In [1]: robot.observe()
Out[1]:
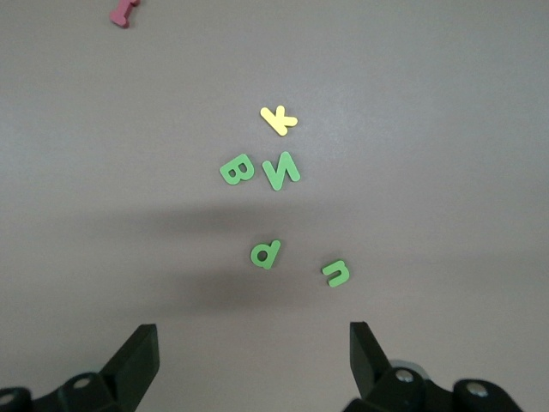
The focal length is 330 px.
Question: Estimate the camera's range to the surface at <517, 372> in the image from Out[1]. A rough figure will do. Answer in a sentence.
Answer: The surface at <517, 372> in the image from Out[1] sits 36 cm from the camera.

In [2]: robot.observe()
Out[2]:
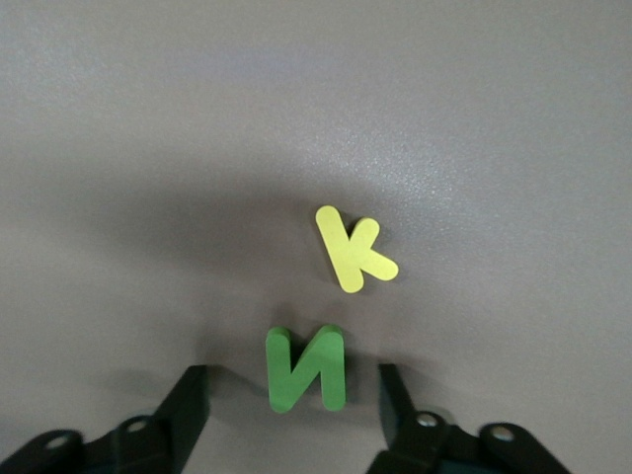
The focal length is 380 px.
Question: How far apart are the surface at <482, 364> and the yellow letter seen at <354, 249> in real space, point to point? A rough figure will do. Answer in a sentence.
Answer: The vector from the surface at <482, 364> to the yellow letter seen at <354, 249> has a length of 7 cm.

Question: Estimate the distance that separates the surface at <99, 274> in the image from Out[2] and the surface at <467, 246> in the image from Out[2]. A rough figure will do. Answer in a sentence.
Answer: Going straight from the surface at <99, 274> in the image from Out[2] to the surface at <467, 246> in the image from Out[2] covers 14 cm.

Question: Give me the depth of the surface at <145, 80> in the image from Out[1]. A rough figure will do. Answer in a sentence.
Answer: The depth of the surface at <145, 80> in the image from Out[1] is 32 cm.

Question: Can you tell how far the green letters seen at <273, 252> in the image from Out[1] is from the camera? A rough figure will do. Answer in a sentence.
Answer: The distance from the camera to the green letters seen at <273, 252> in the image from Out[1] is 34 cm.

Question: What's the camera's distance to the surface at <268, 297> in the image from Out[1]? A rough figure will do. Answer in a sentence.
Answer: The surface at <268, 297> in the image from Out[1] sits 35 cm from the camera.

